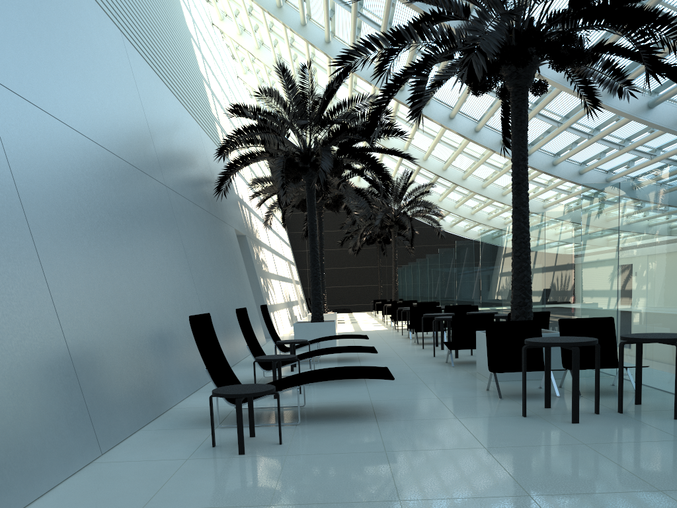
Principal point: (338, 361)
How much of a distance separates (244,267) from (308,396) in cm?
908

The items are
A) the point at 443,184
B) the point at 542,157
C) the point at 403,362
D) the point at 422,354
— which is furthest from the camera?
the point at 443,184

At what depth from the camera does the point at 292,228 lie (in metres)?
38.2

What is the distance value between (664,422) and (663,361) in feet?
5.90

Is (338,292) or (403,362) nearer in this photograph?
(403,362)

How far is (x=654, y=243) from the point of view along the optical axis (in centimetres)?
695

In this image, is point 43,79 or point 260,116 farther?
point 260,116

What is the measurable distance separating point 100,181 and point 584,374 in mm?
6735

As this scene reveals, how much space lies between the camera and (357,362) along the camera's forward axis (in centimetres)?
1099

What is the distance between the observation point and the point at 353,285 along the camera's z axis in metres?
38.6

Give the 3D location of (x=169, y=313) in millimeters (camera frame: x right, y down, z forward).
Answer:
(-2337, -656, 7975)

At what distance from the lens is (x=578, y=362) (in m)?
5.40

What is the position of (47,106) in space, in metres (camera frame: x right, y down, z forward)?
(-2.91, -2.55, 5.77)

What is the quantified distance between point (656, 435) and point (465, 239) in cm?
3486

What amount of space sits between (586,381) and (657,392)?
3.40 feet

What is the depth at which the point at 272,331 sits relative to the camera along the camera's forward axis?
1137cm

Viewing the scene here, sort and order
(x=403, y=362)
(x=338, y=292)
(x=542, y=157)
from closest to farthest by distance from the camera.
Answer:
(x=403, y=362)
(x=542, y=157)
(x=338, y=292)

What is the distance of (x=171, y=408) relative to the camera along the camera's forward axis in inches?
278

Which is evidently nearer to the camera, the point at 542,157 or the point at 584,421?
the point at 584,421

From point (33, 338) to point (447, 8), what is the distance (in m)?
6.94

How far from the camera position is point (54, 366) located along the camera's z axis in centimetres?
460

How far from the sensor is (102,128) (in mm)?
7212

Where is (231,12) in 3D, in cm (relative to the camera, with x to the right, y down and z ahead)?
(-426, -1380, 2283)
